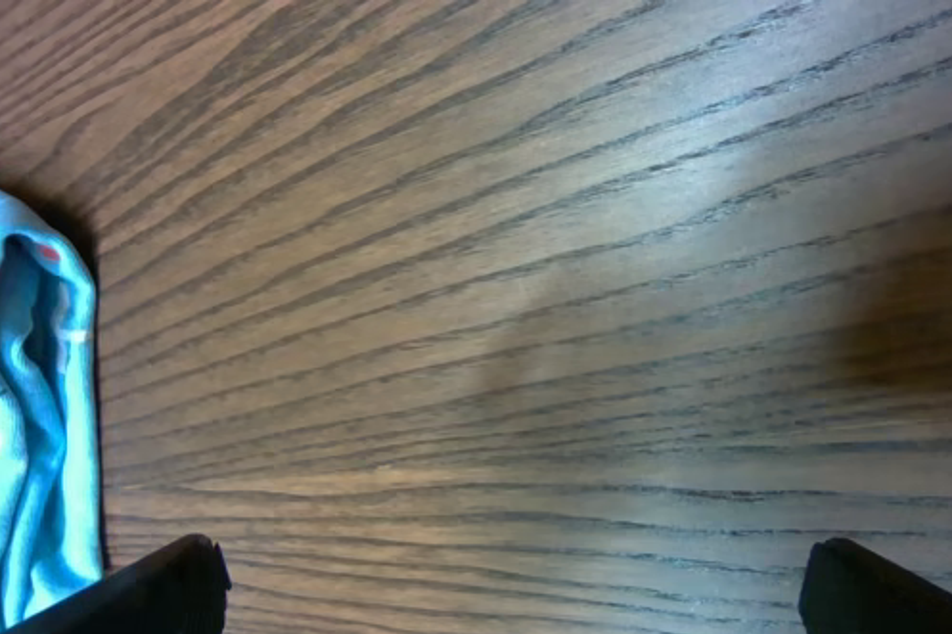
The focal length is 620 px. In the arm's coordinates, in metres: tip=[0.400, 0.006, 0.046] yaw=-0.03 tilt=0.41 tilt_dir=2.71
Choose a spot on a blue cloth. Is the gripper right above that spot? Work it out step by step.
Blue cloth: at (2, 431)
Spot straight below the gripper: (602, 433)
Offset right in the picture ≈ -0.198 m
Offset up in the picture ≈ -0.026 m
Picture right, in the arm's axes = (cos(yaw), sin(yaw)) = (cos(-0.03), sin(-0.03)) = (1.000, -0.030)
Picture up, in the arm's axes = (-sin(yaw), cos(yaw)) = (0.030, 1.000)
Move = offset right × picture right + offset up × picture up = -0.198 × (1.000, -0.030) + (-0.026) × (0.030, 1.000) = (-0.199, -0.020) m
New position = tip + move = (0.400, 0.006) + (-0.199, -0.020) = (0.201, -0.014) m
Length of the move = √((-0.199)² + (-0.020)²) = 0.200 m
Lined up (within 0.02 m)? 0.200 ≥ 0.02, so no
